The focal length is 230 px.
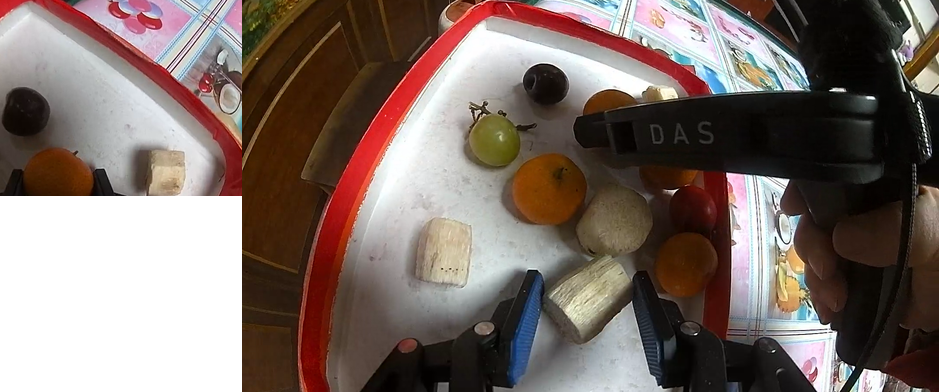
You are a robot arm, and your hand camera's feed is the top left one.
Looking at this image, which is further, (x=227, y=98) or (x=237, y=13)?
(x=237, y=13)

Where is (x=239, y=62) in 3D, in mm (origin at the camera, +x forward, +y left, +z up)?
(172, -100, 30)

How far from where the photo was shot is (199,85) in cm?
16.0

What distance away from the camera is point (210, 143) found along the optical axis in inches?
5.19

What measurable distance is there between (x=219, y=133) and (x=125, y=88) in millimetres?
65

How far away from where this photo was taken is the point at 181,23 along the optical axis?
0.179 meters

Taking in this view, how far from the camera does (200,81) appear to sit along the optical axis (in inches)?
6.32

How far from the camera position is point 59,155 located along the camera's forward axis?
3.95 inches

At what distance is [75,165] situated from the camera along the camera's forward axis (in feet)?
0.326

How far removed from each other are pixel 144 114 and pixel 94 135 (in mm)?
34

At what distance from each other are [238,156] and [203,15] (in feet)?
0.409

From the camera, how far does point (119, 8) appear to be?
0.179 metres

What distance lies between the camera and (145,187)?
12.5cm

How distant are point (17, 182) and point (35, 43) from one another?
10.3 cm

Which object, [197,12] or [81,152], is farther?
[197,12]

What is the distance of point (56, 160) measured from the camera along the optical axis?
97 mm

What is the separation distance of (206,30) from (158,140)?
0.344 ft

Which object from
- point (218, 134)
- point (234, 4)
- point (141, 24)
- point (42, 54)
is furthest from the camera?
point (234, 4)

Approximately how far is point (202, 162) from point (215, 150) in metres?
0.011

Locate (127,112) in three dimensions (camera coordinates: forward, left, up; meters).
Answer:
(0.142, -0.004, -0.009)

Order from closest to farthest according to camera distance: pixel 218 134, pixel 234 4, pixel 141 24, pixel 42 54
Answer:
1. pixel 218 134
2. pixel 42 54
3. pixel 141 24
4. pixel 234 4

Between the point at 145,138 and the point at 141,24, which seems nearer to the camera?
the point at 145,138

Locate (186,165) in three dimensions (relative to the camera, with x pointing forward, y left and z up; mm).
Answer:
(133, -42, -39)
